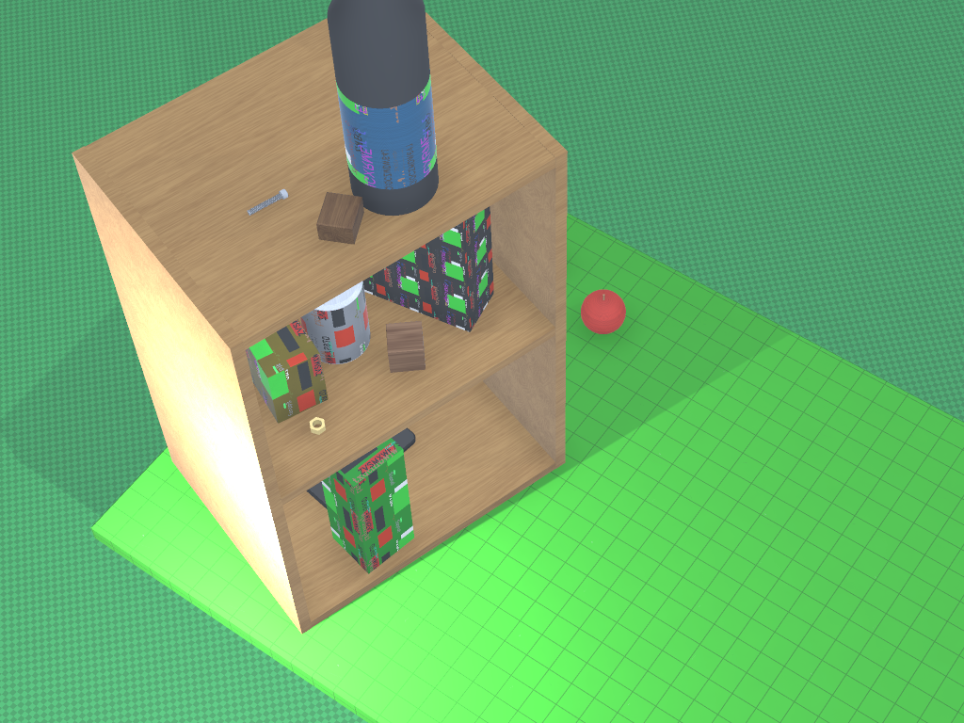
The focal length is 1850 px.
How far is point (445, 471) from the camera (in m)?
2.34
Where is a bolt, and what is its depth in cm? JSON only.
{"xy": [266, 202], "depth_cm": 182.8}
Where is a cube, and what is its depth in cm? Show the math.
Position in the image: (405, 346)
Edge pixels: (403, 322), (407, 370)
Apparent size = √((407 - 403)² + (370 - 322)²) = 48 px
True size ≈ 5.3 cm
Depth = focal length · true size / apparent size = 1850 · 5.3 / 48 = 204.3 cm
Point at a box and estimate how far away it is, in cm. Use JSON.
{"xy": [371, 506], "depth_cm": 214.6}
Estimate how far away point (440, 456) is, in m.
2.35
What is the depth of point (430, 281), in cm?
205.3
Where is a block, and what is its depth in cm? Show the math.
Position in the image: (340, 217)
Edge pixels: (337, 241), (343, 194)
Apparent size = √((343 - 337)² + (241 - 194)²) = 47 px
True size ≈ 4.7 cm
Depth = focal length · true size / apparent size = 1850 · 4.7 / 47 = 185.0 cm
